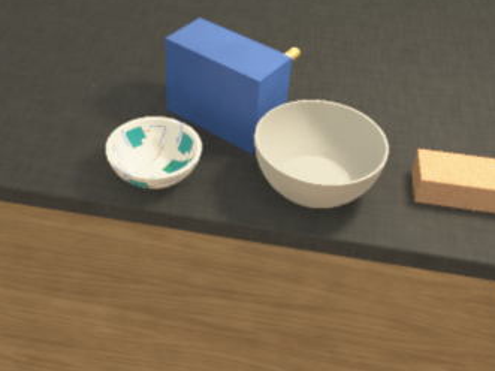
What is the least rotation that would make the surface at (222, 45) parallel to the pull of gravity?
~90 deg

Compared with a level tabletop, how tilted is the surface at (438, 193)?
~90 deg

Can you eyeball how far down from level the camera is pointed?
~43 deg

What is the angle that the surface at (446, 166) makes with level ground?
~0 deg

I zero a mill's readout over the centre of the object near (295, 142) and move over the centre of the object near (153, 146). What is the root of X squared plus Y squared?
~213 mm

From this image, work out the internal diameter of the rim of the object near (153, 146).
~114 mm

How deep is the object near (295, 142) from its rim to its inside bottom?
~71 mm

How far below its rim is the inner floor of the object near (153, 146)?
~43 mm

